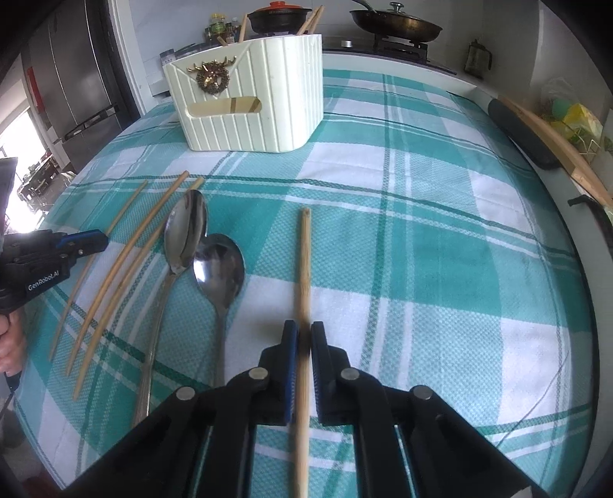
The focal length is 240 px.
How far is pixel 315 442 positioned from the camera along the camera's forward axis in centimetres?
9.6

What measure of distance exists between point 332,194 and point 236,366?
14.8cm

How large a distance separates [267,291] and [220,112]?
19.5 centimetres

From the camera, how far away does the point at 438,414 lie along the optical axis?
5.0cm

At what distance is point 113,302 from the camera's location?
0.462 feet

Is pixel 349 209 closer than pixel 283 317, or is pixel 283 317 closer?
pixel 283 317

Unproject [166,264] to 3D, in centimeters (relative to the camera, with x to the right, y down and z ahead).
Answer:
(-10.5, 0.0, 16.1)

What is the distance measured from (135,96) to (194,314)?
88.7 cm

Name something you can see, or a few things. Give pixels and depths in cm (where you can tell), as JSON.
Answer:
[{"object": "fridge", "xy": [77, 77]}, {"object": "wooden stick", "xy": [305, 268], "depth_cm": 15.0}]

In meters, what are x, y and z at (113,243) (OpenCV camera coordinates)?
(-0.190, -0.022, 0.180)

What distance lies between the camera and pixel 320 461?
0.09 meters

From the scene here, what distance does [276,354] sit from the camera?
89 millimetres

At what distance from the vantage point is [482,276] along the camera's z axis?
0.452ft

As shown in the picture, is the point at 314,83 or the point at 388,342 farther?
the point at 314,83

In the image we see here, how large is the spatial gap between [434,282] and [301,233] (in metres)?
0.10

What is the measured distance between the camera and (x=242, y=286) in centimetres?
14.7

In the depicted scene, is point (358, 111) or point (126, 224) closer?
point (126, 224)

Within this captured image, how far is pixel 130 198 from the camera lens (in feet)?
0.71
